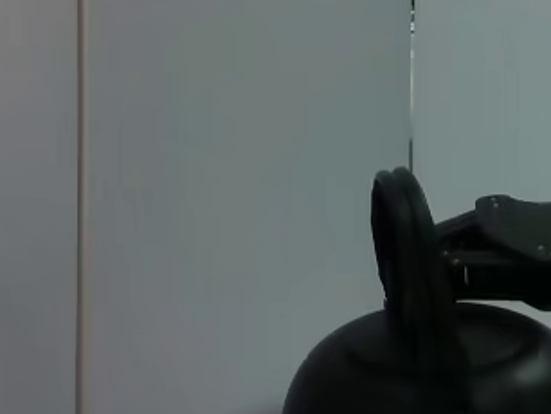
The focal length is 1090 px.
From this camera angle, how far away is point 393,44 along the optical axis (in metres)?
0.936

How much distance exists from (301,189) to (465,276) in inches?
13.70

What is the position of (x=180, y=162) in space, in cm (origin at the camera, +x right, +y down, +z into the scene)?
(-6.1, -2.9, 71.3)

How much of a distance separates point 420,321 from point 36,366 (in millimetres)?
274

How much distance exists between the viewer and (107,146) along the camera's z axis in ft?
2.160

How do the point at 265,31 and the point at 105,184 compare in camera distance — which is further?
the point at 265,31

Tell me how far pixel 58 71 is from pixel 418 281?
0.284m

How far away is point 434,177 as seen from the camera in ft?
3.165

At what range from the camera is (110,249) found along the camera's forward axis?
2.186ft

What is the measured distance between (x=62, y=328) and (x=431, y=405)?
279 millimetres

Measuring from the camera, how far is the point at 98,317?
0.661 meters

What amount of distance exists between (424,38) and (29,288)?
18.79 inches

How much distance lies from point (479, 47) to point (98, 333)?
0.446 m

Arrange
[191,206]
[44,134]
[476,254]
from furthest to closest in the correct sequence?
[191,206] → [44,134] → [476,254]

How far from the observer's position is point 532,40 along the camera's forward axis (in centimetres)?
90.7

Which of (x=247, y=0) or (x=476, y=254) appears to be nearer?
(x=476, y=254)

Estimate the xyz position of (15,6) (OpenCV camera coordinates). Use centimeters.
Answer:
(-14.0, -10.8, 59.5)

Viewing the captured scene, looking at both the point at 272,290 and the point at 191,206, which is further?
the point at 272,290

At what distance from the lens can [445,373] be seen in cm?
43.1

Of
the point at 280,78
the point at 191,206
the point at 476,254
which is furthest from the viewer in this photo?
the point at 280,78

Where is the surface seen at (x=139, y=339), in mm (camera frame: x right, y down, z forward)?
(-84, 82, 692)

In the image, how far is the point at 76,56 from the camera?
63.4 cm

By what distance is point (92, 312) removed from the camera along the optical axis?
0.656m
